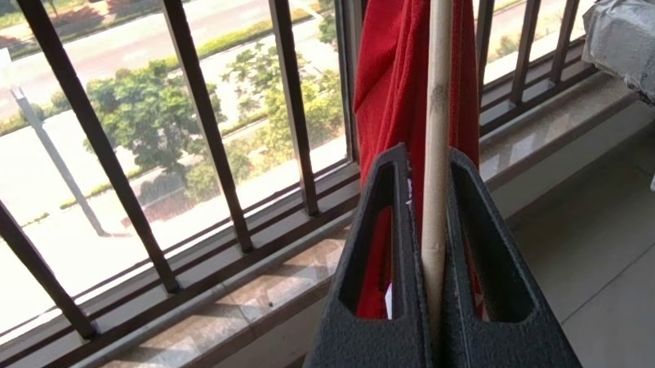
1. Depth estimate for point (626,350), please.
I'd say 85.2 cm.
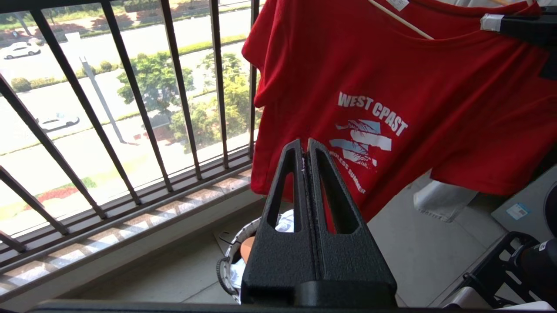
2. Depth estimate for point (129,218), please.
I'd say 90.4 cm.
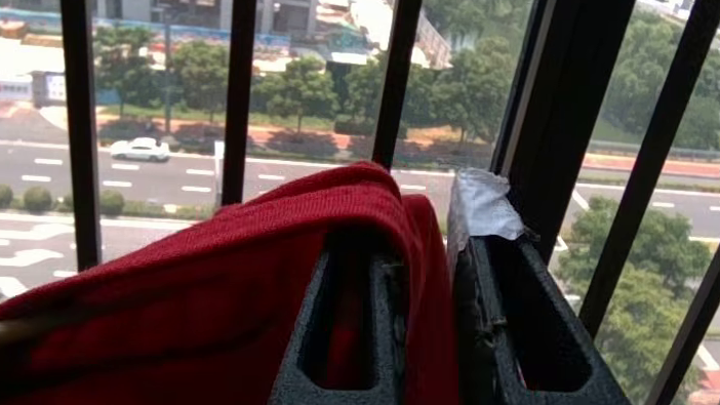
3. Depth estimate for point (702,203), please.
I'd say 57.1 cm.
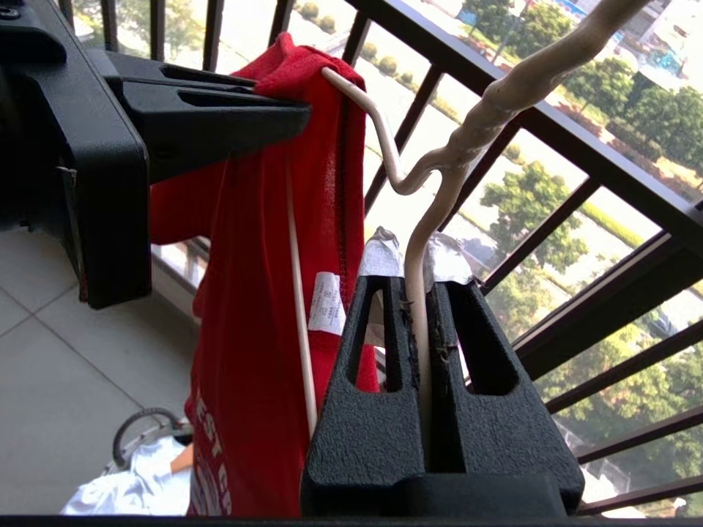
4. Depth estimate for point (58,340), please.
I'd say 108.5 cm.
